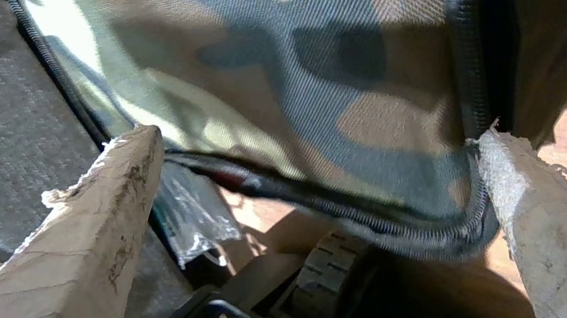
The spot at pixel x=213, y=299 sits forty-seven centimetres from the camera.
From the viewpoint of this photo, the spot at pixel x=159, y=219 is seventy-seven centimetres away.
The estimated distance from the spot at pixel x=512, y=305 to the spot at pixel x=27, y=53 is seventy centimetres.
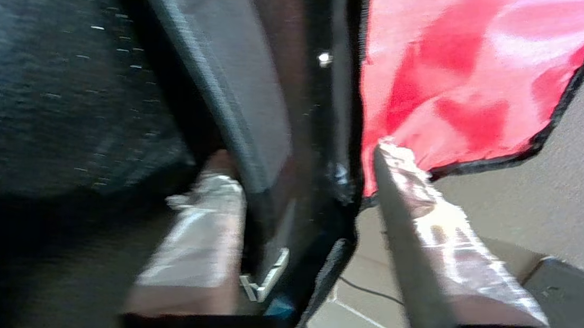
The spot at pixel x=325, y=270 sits twenty-five centimetres from the camera.
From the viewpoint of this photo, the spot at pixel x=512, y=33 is twenty-one centimetres away.
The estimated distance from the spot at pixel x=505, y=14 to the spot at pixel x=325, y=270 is nineteen centimetres.
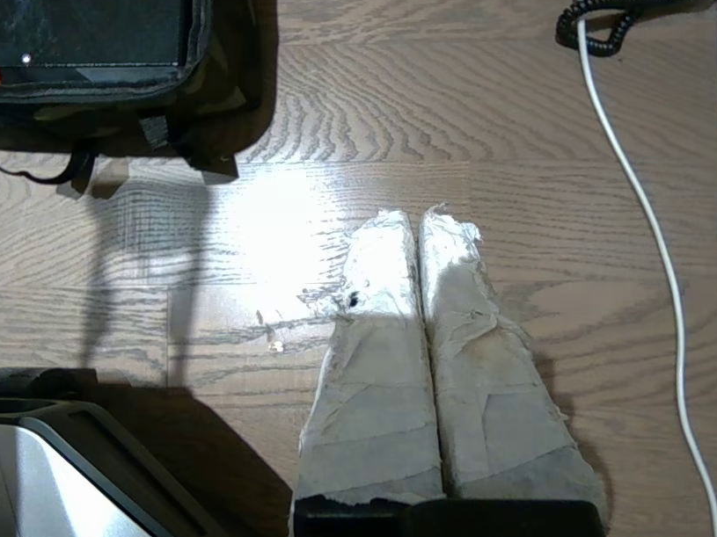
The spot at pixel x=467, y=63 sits sixty-two centimetres from the camera.
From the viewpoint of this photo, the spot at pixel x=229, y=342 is sixty-one centimetres away.
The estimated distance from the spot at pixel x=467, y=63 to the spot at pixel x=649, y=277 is thirty centimetres.
